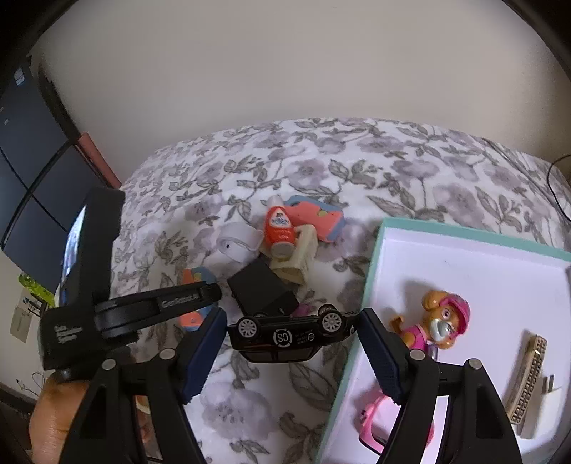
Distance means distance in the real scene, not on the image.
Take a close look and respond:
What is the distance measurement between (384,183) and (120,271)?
448 millimetres

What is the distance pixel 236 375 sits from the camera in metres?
0.173

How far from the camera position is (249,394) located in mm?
160

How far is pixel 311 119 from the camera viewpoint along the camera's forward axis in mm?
406

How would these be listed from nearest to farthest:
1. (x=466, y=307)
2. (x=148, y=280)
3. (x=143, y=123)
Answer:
(x=466, y=307), (x=148, y=280), (x=143, y=123)

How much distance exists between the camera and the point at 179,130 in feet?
1.984

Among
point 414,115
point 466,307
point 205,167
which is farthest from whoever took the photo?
point 205,167

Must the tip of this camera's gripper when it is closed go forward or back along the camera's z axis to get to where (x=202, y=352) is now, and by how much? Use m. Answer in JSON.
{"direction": "back", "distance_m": 0.049}

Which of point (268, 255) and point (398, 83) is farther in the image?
point (398, 83)

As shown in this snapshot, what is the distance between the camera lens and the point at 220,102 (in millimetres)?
468

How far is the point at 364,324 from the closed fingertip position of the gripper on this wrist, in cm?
4.6

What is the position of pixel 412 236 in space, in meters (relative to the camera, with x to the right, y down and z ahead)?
(0.119, -0.014, 0.189)

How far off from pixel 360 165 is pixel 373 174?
28 mm

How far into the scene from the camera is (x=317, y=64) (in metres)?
0.313

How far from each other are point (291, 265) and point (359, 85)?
0.380 meters

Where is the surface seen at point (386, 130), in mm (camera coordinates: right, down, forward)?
(171, -213, 317)

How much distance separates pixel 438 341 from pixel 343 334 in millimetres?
80

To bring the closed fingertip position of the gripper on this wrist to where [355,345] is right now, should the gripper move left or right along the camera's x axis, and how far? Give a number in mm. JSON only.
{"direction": "right", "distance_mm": 47}

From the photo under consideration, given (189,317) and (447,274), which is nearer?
(447,274)

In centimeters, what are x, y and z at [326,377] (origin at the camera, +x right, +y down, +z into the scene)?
(3.0, 10.1, 15.4)

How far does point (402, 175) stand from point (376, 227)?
99 mm

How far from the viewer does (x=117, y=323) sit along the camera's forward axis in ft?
0.267

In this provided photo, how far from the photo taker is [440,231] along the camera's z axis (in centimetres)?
17.0

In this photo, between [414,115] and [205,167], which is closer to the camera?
[414,115]

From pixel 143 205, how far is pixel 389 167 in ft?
1.664

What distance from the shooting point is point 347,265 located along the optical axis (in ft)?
0.673

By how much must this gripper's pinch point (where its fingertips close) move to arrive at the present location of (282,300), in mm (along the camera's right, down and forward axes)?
(-6, 2, 39)
